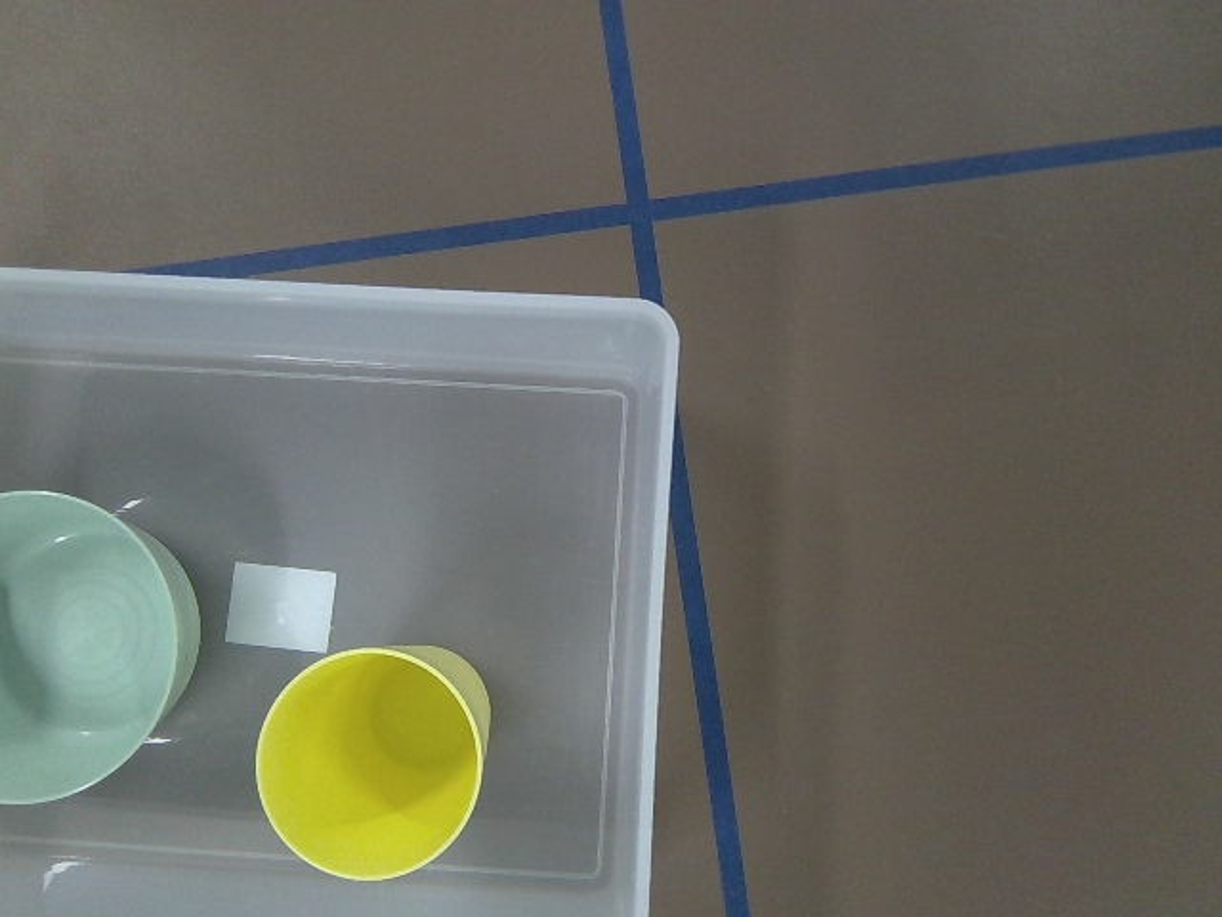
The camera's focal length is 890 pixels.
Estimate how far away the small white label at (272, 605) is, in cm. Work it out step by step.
True span ≈ 4.5 cm
Opposite edges: (231, 601), (332, 613)
Span in the image = sqrt((332 - 231)^2 + (613 - 601)^2) = 102 px
Distance = focal length * true span / span in the image = 890 * 4.5 / 102 = 39.3 cm
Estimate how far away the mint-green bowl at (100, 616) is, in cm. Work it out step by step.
True span ≈ 11.5 cm
Opposite edges: (99, 509), (99, 780)
Span in the image = 780 - 509 = 271 px
Distance = focal length * true span / span in the image = 890 * 11.5 / 271 = 37.8 cm
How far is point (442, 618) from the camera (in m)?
0.388
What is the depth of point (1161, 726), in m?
0.379
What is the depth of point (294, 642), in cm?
38.9
